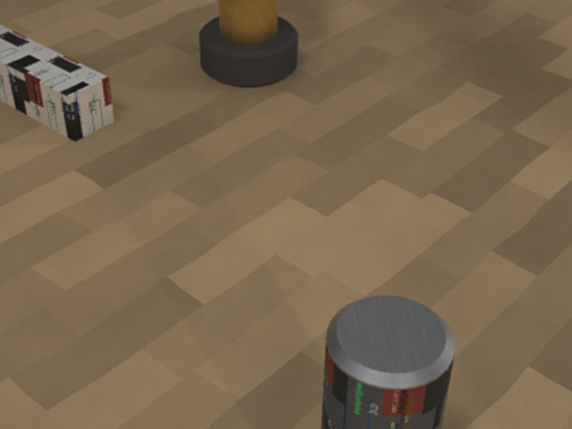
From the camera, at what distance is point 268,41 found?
2.593ft

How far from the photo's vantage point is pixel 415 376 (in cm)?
35.1

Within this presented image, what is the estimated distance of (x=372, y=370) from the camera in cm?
35.1

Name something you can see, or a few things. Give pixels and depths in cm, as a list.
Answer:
- can (380, 426): 36.3 cm
- box (26, 76): 72.3 cm

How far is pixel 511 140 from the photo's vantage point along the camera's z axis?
2.402 feet

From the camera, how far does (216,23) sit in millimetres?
817
